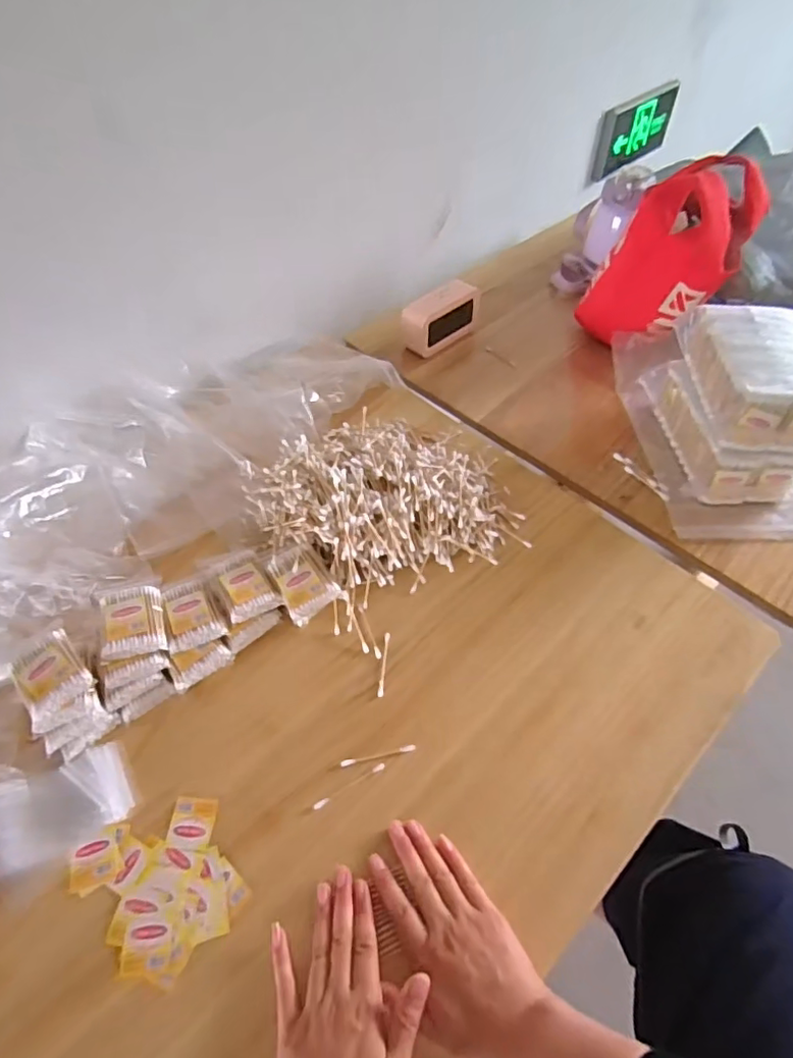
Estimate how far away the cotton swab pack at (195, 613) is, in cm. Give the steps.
Opposite edges: (183, 582), (199, 648)
Actual span ≈ 7.2 cm
Span in the image = sqrt((199 - 183)^2 + (648 - 582)^2) = 68 px
Focal length ≈ 590 px
Distance = focal length * actual span / span in the image = 590 * 7.2 / 68 = 62.5 cm
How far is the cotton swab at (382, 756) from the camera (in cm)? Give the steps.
Opposite edges: (338, 766), (416, 748)
Actual span ≈ 7.7 cm
Span in the image = sqrt((416 - 338)^2 + (766 - 748)^2) = 80 px
Distance = focal length * actual span / span in the image = 590 * 7.7 / 80 = 56.8 cm
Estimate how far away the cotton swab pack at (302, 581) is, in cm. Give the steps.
Opposite edges: (272, 552), (313, 618)
Actual span ≈ 8.5 cm
Span in the image = sqrt((313 - 272)^2 + (618 - 552)^2) = 78 px
Distance = focal length * actual span / span in the image = 590 * 8.5 / 78 = 64.3 cm
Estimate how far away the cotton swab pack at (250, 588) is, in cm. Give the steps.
Opposite edges: (229, 557), (258, 617)
Actual span ≈ 7.1 cm
Span in the image = sqrt((258 - 229)^2 + (617 - 557)^2) = 67 px
Distance = focal length * actual span / span in the image = 590 * 7.1 / 67 = 62.5 cm
